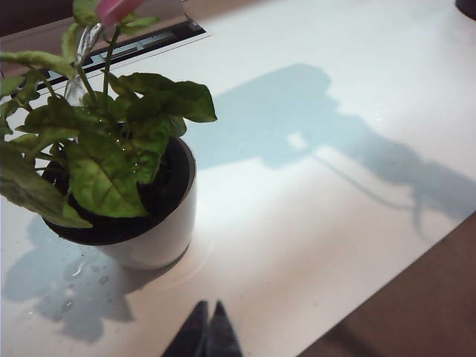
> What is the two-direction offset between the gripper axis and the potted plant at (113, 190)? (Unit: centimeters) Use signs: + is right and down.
[-7.1, 2.5]
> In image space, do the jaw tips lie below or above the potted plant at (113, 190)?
below
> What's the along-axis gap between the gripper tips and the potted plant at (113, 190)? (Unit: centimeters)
11.0
